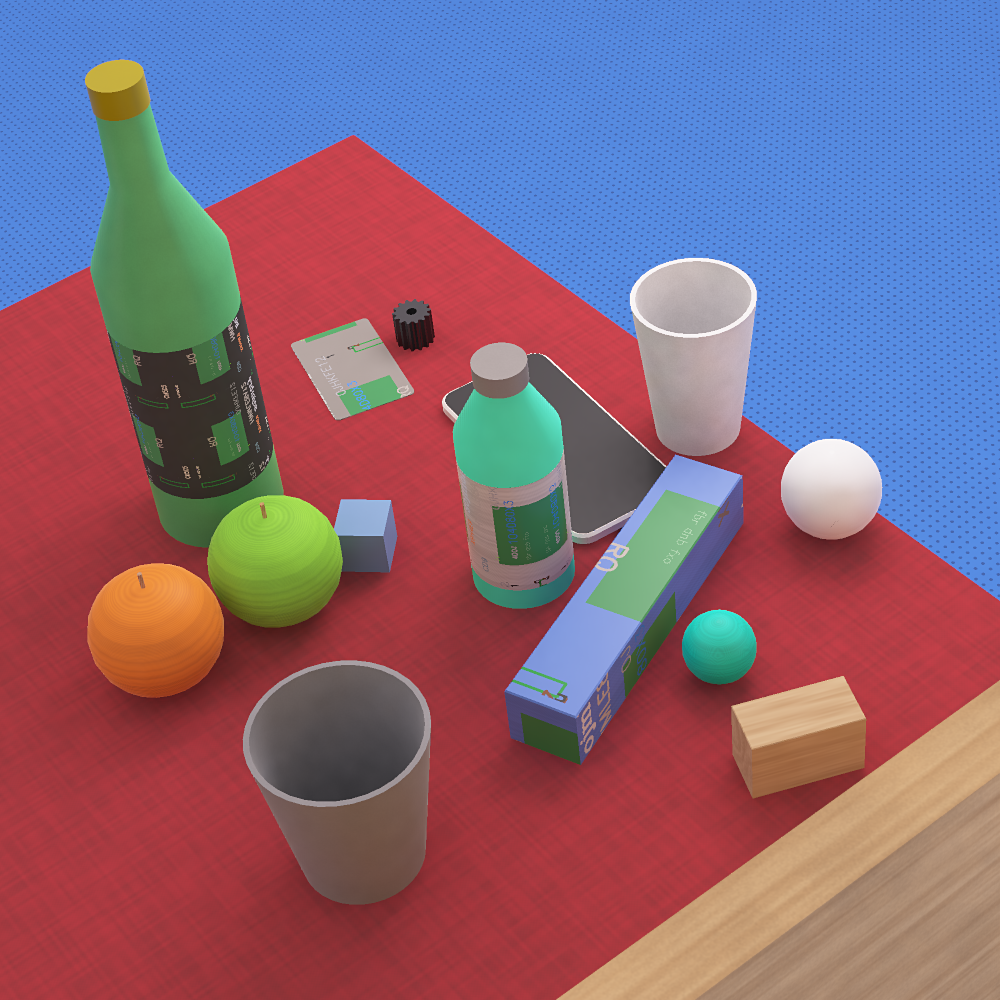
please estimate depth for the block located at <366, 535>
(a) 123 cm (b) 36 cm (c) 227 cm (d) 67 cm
a
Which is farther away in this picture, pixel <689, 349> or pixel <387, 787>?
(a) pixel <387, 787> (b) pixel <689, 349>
b
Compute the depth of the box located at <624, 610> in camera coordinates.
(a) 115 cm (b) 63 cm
a
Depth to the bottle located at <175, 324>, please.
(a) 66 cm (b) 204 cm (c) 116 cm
c
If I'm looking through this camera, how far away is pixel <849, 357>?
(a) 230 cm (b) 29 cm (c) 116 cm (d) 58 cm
a
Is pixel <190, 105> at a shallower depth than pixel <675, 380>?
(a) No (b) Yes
a
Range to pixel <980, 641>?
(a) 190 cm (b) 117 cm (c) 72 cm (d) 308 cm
b
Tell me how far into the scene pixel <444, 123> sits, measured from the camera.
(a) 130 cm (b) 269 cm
b
